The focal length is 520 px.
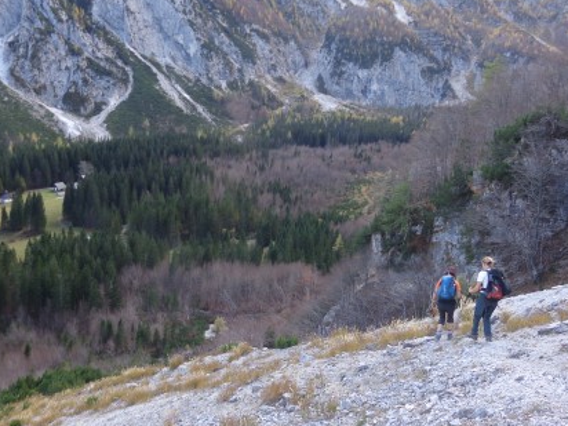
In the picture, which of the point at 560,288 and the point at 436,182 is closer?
the point at 560,288

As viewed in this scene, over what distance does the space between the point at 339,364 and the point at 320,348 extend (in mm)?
2893

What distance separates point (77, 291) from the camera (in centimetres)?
5566

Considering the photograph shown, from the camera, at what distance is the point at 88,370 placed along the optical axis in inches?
1180

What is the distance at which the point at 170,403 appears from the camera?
14.6 meters

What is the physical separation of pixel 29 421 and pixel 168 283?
45757 mm

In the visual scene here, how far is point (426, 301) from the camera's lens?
30748 millimetres

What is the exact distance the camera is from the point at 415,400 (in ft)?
31.3

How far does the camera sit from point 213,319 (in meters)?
58.9

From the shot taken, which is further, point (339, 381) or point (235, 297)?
point (235, 297)

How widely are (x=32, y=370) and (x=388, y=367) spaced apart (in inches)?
1502

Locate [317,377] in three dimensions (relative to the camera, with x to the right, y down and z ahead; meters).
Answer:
(0.82, 4.02, 12.52)

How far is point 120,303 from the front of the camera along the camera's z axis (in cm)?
5779

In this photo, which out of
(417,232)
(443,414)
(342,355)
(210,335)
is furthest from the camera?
(210,335)

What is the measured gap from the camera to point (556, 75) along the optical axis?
195 ft

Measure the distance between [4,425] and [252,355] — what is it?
9.89 m

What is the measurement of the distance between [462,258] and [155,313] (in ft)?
118

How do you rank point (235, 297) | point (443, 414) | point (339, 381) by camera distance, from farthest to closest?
1. point (235, 297)
2. point (339, 381)
3. point (443, 414)

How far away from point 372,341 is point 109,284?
162 feet

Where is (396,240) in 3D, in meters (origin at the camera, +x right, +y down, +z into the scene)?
(9.36, 2.35, 43.35)

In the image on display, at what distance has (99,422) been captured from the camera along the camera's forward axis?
1508 centimetres

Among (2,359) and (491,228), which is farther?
(2,359)

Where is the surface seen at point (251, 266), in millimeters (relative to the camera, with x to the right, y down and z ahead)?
(-4219, 7022, 66643)
